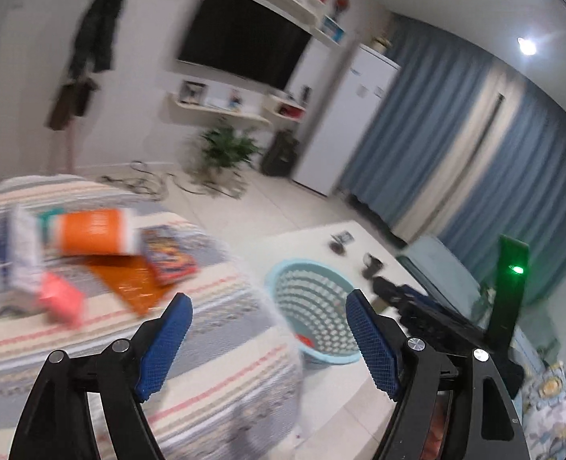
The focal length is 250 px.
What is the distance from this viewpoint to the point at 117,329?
200 millimetres

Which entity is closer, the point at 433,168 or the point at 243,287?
the point at 243,287

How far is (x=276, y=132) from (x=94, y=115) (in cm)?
169.7

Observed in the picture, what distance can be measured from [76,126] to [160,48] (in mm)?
753

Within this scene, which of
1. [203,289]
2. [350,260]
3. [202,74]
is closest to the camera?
[203,289]

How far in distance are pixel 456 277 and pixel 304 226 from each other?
52.18 inches

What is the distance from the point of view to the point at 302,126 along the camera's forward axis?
2.52m

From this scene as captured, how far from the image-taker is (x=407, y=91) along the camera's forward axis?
2.14 meters

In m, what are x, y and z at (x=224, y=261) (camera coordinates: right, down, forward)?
(-0.088, 0.047, 0.365)

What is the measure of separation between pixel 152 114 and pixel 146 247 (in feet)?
5.32

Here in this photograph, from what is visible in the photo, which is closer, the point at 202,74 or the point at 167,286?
the point at 167,286

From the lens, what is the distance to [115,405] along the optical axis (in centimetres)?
4.0

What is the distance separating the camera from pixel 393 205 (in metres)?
2.48

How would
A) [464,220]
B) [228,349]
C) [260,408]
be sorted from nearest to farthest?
1. [260,408]
2. [228,349]
3. [464,220]

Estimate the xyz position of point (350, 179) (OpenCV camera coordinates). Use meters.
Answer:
(0.798, -0.593, 2.776)

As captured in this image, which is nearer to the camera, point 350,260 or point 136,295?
point 136,295

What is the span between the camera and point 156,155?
168.5 centimetres

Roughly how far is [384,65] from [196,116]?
183.4cm

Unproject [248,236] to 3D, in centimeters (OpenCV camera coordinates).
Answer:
(-23.1, 4.0, 164.2)

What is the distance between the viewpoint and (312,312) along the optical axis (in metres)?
0.65

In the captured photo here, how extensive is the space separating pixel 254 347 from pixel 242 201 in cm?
174.1

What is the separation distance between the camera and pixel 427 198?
2177mm

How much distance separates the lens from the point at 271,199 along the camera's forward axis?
2.17m
